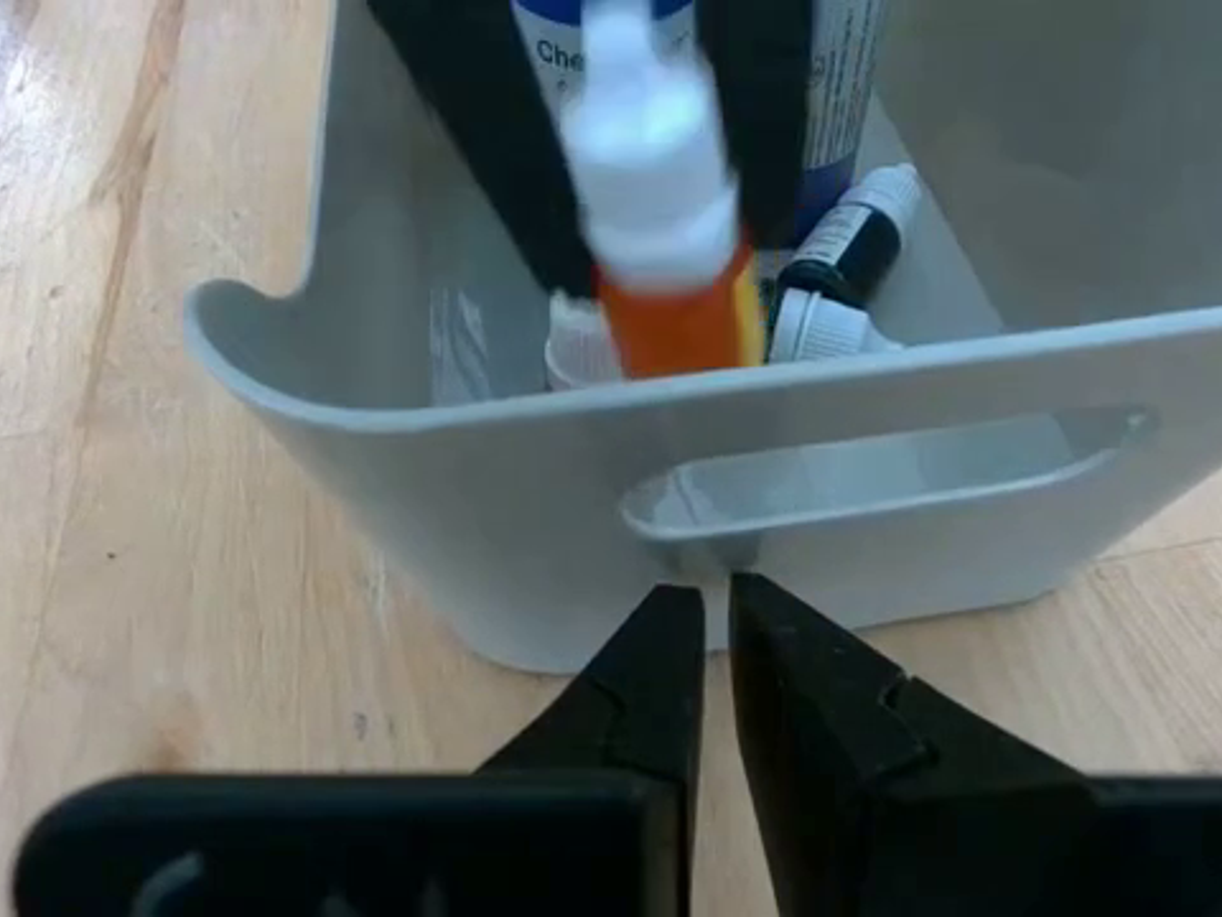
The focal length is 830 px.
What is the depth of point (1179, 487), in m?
0.106
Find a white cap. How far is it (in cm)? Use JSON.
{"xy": [821, 329], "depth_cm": 15.7}
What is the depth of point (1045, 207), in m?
0.159
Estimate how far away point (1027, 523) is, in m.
0.110
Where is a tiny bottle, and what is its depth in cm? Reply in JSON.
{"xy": [640, 126], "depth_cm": 7.5}
